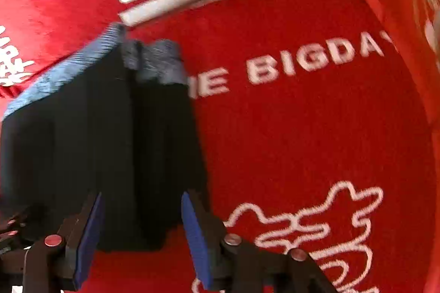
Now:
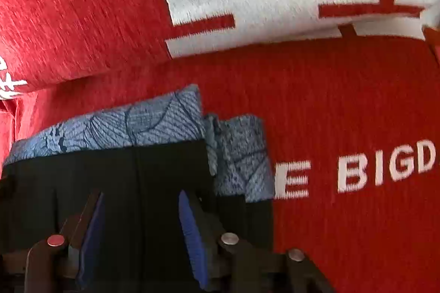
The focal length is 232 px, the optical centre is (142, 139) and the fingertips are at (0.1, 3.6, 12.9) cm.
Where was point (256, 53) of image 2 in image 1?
[186, 13]
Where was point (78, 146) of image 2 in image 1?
[61, 82]
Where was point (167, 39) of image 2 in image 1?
[121, 12]
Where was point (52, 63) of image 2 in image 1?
[50, 43]
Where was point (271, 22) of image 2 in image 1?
out of view
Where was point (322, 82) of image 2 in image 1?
[235, 19]
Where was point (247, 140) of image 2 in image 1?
[163, 52]
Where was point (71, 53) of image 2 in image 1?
[63, 33]
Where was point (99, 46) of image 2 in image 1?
[80, 25]
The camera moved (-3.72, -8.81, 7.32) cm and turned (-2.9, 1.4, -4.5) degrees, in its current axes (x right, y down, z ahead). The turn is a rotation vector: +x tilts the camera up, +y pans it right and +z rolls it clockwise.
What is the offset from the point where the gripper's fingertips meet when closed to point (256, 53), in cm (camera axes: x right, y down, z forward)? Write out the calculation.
In image 1: (186, 13)
Lens distortion: too large to triangulate
Depth by eye ~ 16.9 cm
Right of the camera ~ 9.6 cm
Down from the camera ~ -7.2 cm
Offset = (right, down, depth) - fingertips = (9.6, -7.2, 16.9) - (0.1, 3.6, 12.9) = (9.5, -10.8, 4.0) cm
Would closing now pinch that exact spot? no
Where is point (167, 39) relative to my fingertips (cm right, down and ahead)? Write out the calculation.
In image 1: (121, 12)
Lens distortion: too large to triangulate
Depth by eye ~ 16.5 cm
Right of the camera ~ 1.9 cm
Down from the camera ~ -7.7 cm
Offset = (right, down, depth) - fingertips = (1.9, -7.7, 16.5) - (0.1, 3.6, 12.9) = (1.8, -11.3, 3.6) cm
Would closing now pinch that exact spot? no
